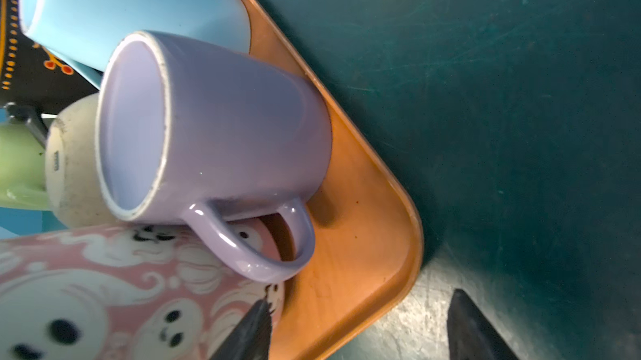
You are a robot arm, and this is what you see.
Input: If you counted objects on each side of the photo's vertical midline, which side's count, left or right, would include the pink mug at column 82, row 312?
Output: left
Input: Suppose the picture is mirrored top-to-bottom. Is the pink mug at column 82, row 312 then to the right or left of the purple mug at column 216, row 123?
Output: left
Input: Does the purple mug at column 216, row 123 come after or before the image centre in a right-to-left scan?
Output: after
